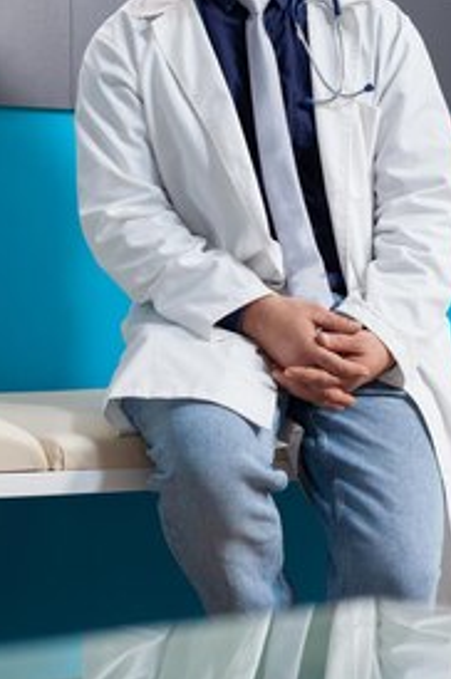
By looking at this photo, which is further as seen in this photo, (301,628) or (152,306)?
(152,306)

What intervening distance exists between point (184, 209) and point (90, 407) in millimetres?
290

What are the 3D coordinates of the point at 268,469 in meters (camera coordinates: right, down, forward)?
(0.05, 0.16, 2.42)

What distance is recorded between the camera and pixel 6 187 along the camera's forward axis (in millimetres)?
2980

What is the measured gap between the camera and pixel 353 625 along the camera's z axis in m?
0.75

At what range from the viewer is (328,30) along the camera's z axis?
2.73 meters

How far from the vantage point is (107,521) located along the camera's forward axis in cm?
311

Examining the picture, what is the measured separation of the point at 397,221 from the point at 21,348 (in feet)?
2.14

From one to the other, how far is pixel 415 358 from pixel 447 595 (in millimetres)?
320

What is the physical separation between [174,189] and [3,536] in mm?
647

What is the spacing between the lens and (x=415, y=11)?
3.40 meters

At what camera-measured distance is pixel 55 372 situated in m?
3.05

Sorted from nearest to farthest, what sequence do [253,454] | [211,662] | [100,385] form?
[211,662]
[253,454]
[100,385]

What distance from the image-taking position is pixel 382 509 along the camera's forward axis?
2.46 metres

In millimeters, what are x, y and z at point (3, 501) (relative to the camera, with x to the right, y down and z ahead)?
(-330, 241, 3005)

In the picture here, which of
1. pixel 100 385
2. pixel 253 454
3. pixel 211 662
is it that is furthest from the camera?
pixel 100 385

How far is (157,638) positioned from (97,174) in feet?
6.45

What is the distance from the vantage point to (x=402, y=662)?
0.68 m

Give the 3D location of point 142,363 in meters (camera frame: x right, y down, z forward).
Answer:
(-0.10, 0.03, 2.47)

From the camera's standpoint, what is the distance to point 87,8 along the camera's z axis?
306 cm

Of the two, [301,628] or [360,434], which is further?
[360,434]

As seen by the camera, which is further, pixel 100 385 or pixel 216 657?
pixel 100 385

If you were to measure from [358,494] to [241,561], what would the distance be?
177mm
